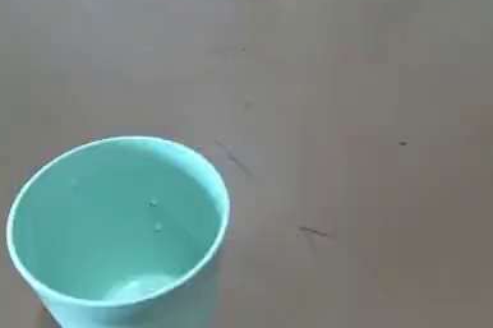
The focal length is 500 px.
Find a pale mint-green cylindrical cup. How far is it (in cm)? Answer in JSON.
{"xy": [116, 229], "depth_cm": 22.0}
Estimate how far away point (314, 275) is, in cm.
25.0
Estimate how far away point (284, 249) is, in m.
0.262
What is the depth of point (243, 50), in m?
0.411
